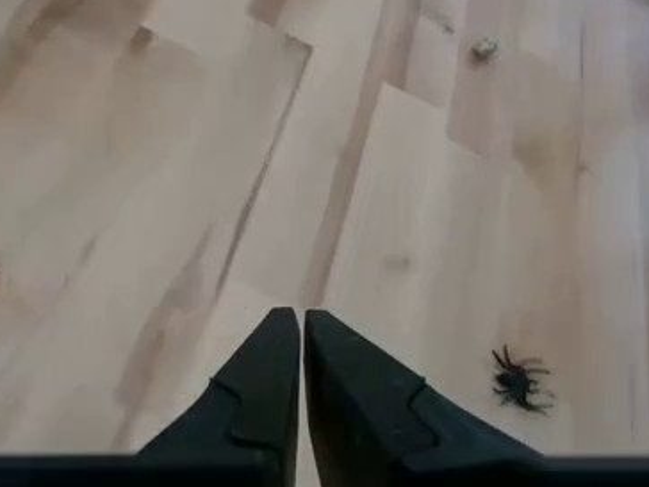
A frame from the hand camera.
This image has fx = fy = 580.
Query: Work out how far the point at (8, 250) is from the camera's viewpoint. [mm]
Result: 207mm
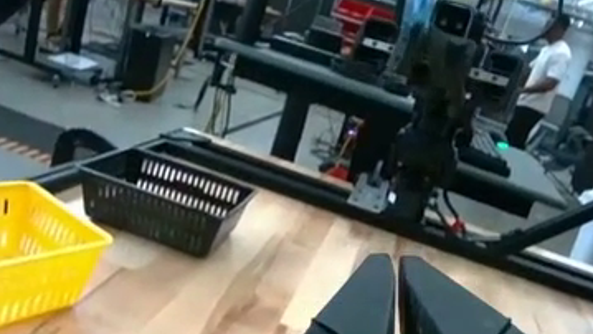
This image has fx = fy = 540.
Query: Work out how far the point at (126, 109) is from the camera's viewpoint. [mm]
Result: 4289mm
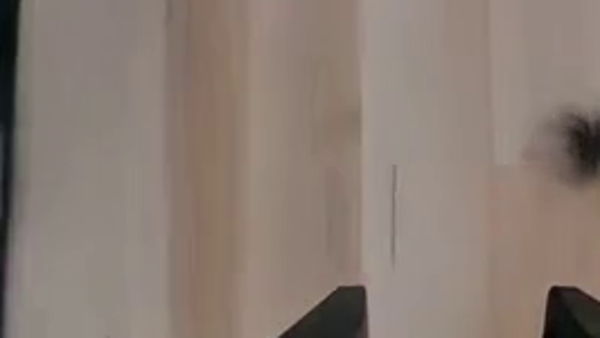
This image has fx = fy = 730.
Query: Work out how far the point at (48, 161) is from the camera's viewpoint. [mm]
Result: 301mm
